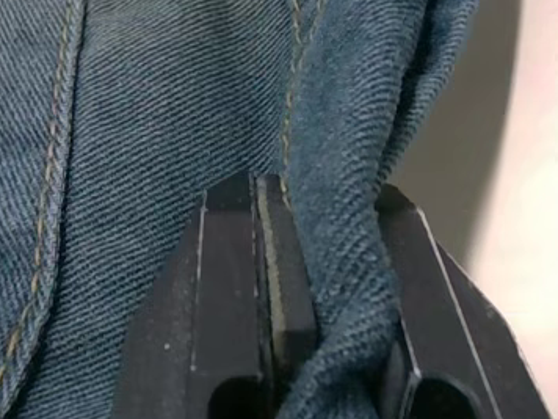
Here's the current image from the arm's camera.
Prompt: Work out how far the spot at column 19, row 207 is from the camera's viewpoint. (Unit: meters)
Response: 0.096 meters

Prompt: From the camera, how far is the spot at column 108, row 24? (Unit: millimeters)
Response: 111 millimeters

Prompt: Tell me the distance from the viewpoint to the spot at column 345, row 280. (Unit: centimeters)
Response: 6.6 centimeters

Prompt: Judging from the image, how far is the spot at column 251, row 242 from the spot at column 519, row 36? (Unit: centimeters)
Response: 7.0 centimeters

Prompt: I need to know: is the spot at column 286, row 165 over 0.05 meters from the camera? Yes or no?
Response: yes

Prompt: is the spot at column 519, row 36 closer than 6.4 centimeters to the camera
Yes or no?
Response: no

